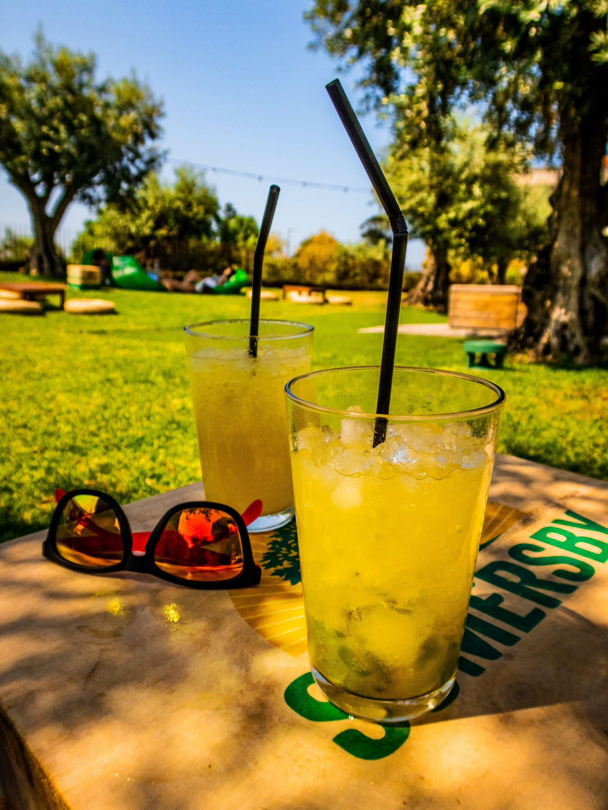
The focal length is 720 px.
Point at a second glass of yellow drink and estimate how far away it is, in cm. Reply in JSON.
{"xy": [246, 411], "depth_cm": 45.3}
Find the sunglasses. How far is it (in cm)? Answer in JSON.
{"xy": [155, 551], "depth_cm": 41.1}
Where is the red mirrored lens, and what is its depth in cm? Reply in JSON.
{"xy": [200, 546], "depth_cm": 41.2}
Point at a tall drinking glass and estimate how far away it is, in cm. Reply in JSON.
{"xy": [390, 529], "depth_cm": 30.0}
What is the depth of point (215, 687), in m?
0.336
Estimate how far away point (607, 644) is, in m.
0.365
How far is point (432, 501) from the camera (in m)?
0.297
